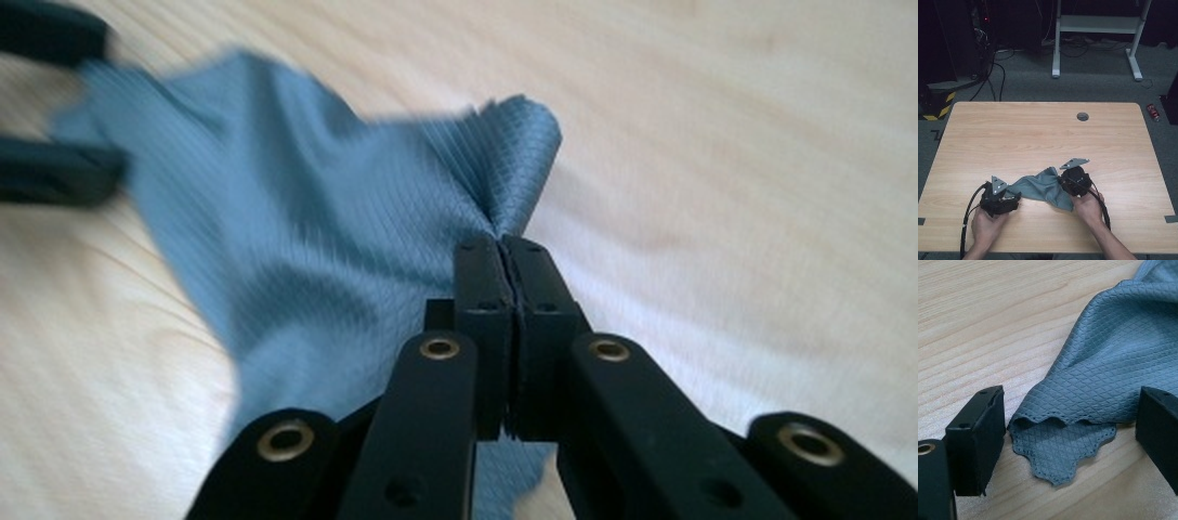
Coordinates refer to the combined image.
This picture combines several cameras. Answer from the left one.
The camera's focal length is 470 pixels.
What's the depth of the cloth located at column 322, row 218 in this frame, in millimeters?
138
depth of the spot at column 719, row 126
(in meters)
0.167
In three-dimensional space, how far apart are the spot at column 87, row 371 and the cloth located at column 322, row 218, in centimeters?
8.5
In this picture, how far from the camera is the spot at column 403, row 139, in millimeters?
146
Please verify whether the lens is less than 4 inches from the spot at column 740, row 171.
No.
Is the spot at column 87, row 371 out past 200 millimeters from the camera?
No.
